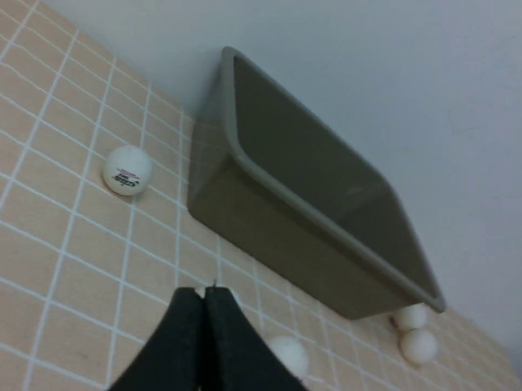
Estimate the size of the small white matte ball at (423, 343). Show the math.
Actual size ≈ 4.0 cm
Edge pixels: (403, 354), (435, 338)
Size in pixels = √((435 − 403)² + (354 − 338)²) = 36 px
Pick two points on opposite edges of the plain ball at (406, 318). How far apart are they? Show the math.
Actual size ≈ 3.9 cm
Edge pixels: (395, 322), (427, 313)
Size in pixels = √((427 − 395)² + (322 − 313)²) = 33 px
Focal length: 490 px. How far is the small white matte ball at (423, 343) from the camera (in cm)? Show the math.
Distance from the camera = focal length × actual size / size in pixels = 490 × 4.0 / 36 = 54.4 cm
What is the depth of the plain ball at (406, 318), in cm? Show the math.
Distance from the camera = focal length × actual size / size in pixels = 490 × 3.9 / 33 = 57.9 cm
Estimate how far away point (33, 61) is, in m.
0.434
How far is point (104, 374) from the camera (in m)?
0.285
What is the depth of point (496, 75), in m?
0.553
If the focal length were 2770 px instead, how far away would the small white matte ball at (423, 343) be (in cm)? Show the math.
Distance from the camera = focal length × actual size / size in pixels = 2770 × 4.0 / 36 = 307.8 cm
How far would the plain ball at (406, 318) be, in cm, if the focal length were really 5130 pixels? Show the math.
Distance from the camera = focal length × actual size / size in pixels = 5130 × 3.9 / 33 = 606.3 cm
